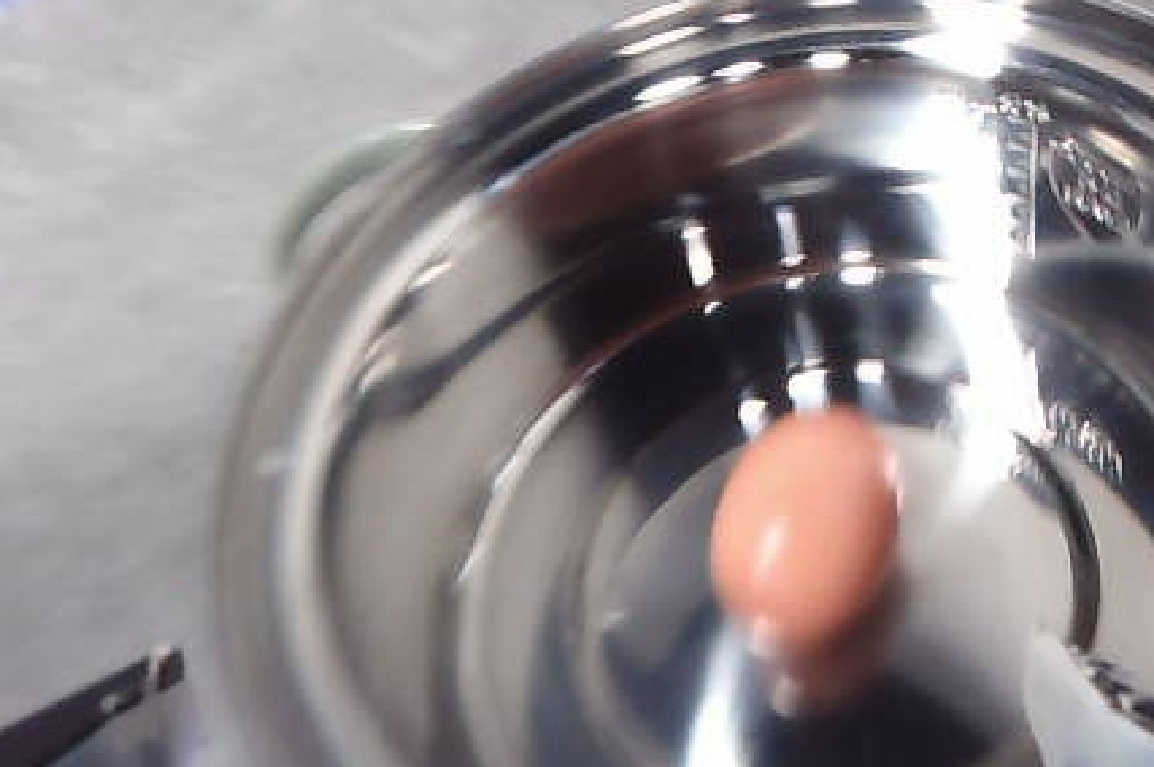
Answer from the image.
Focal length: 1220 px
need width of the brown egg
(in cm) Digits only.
4.2
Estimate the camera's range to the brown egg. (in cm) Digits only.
27.5
